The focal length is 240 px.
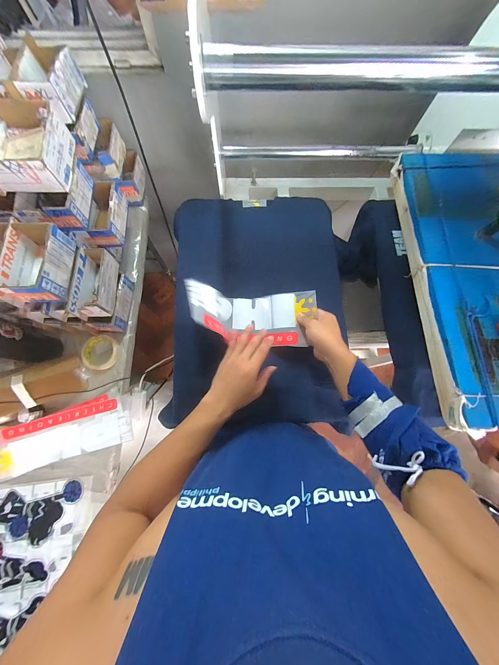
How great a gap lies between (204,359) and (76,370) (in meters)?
0.368

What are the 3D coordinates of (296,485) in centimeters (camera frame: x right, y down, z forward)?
(5.2, 16.8, 25.9)

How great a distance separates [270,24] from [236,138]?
0.262 metres

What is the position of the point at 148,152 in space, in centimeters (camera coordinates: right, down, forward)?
(-31.6, -56.0, 73.5)

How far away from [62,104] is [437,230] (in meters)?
0.873

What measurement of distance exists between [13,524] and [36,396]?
1.022ft

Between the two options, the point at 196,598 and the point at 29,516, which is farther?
the point at 29,516

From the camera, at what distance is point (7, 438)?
0.587 metres

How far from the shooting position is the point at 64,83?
1.745 feet

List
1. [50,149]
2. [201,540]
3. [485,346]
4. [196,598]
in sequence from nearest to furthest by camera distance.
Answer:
1. [196,598]
2. [201,540]
3. [485,346]
4. [50,149]

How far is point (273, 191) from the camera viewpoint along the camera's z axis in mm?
824

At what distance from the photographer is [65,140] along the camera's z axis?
52.7 cm

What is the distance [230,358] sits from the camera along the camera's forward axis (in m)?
0.433

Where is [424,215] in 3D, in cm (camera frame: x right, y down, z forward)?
(38.4, -25.6, 51.7)

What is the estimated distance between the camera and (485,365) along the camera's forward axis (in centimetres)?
42.5

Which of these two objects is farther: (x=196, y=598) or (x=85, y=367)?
(x=85, y=367)

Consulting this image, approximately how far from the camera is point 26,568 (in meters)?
0.550

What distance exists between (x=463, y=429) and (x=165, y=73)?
106.1cm

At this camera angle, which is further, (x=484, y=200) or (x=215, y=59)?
(x=484, y=200)

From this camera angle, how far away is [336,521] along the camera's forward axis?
20.5 cm

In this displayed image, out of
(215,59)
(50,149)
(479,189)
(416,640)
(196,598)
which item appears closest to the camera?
(416,640)

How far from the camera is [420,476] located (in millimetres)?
308

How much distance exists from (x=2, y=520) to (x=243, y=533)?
2.518ft
